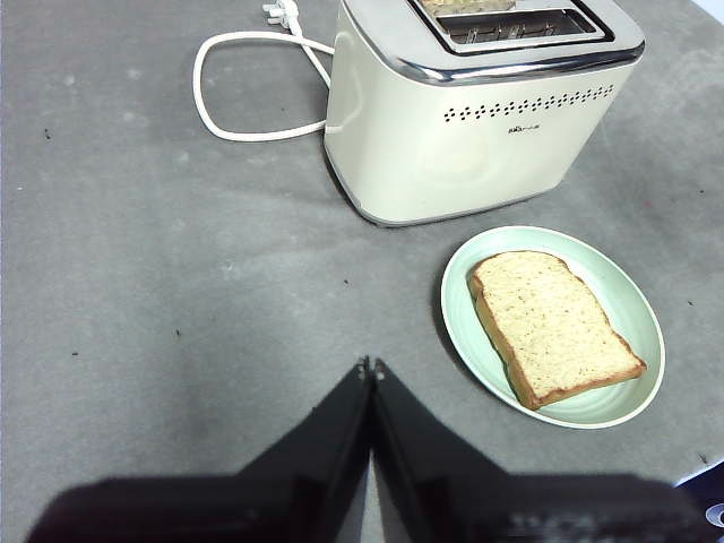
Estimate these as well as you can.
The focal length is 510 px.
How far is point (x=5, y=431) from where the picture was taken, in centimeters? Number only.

35.0

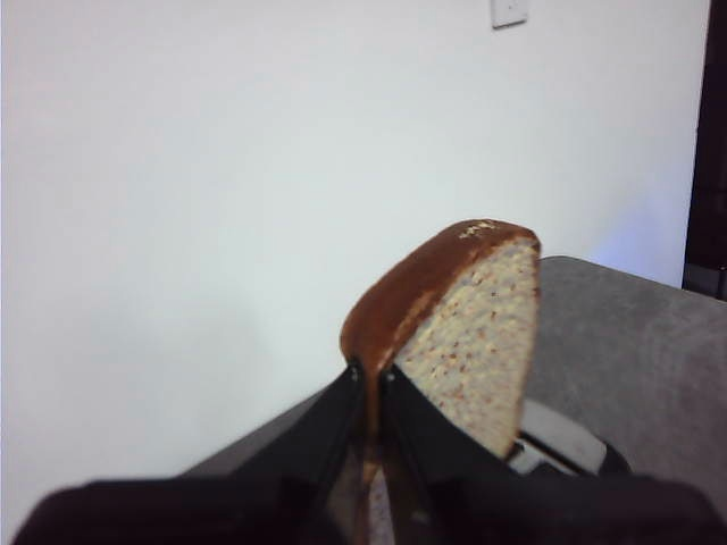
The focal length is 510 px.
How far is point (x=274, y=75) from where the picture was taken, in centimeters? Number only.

64.4

